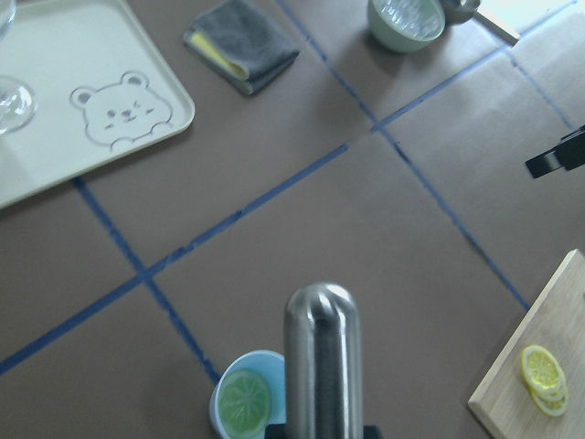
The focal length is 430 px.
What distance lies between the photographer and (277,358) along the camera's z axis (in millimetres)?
373

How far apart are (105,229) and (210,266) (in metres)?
0.116

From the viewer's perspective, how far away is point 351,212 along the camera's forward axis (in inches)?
22.19

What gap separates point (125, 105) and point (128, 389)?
31.9cm

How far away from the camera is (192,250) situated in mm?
469

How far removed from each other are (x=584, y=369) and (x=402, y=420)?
28.9 centimetres

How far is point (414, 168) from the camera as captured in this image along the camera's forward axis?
0.636 m

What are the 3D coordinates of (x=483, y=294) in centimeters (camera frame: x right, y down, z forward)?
(26.1, 10.0, 58.5)

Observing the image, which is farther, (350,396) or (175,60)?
(175,60)

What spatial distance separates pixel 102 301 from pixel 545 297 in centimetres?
57.2

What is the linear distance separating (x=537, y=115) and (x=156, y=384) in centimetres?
79.2

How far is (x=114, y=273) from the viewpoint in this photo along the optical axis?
432mm

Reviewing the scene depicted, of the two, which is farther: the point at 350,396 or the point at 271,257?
the point at 271,257

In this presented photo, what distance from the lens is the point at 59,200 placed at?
1.447 feet

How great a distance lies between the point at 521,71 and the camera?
2.735ft

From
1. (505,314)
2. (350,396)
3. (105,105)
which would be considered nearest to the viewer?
(350,396)

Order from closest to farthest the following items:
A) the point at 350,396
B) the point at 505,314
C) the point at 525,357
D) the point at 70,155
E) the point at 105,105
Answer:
the point at 350,396
the point at 70,155
the point at 105,105
the point at 525,357
the point at 505,314

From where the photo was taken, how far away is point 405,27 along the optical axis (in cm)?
69.9

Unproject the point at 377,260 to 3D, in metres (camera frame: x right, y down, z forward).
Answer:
(0.108, 0.049, 0.548)

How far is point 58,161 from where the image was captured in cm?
45.5

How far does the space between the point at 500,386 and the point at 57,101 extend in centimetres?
61.9

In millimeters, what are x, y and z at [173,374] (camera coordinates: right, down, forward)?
(-116, 148, 412)

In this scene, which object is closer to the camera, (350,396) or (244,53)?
(350,396)
